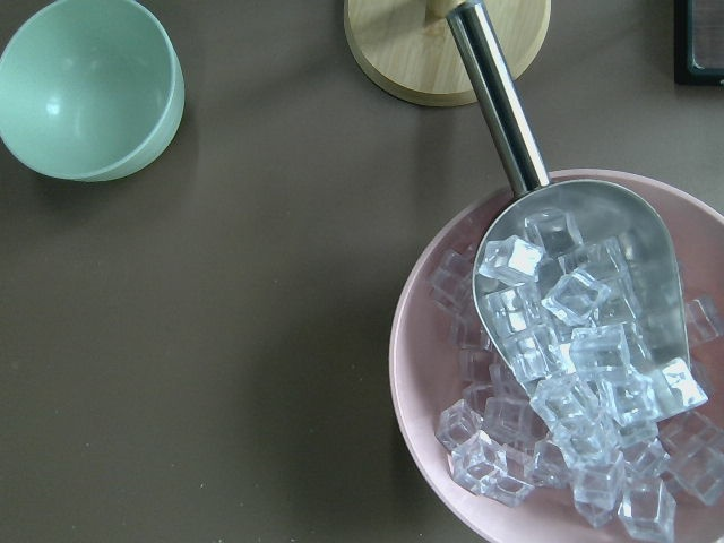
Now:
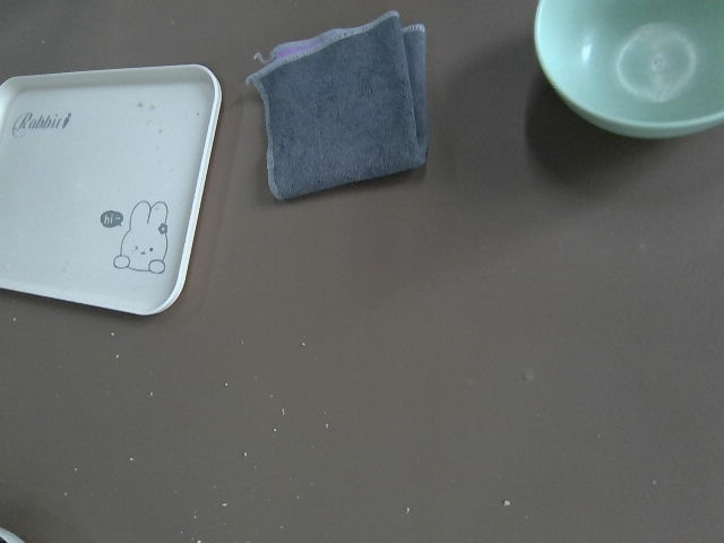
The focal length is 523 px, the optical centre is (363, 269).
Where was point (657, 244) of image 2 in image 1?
[111, 262]
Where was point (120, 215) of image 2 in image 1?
out of view
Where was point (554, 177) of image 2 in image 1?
[49, 203]
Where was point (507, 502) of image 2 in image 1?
out of view
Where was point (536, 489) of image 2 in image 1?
[12, 454]
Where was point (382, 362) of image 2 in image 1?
out of view
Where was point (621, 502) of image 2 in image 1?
[67, 459]
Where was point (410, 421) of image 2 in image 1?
out of view
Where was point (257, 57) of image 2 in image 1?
out of view
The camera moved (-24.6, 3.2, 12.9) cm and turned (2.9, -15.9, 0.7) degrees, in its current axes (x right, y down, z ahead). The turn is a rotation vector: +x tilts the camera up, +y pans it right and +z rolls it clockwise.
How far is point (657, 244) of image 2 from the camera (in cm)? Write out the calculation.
Same point in image 1: (111, 262)
Lens distortion: small
With the camera's turn undone = (111, 262) rotated by (-2.9, 15.9, -0.7) degrees = (272, 290)
Disparity in x = 272 - 657 = -385 px
Pixels from centre = 272 - 363 = -91 px
Depth = (focal length × move right - pixels from centre × move ahead) / disparity = (523 × (-24.6) - (-91) × 12.9) / (-385) = (-12865.8 - (-1173.9)) / (-385) = -11691.9 / (-385) = 30.4 cm
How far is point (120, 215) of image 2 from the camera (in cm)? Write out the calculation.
Same point in image 1: out of view, so can't triangulate
Estimated depth ≈ 47.2 cm
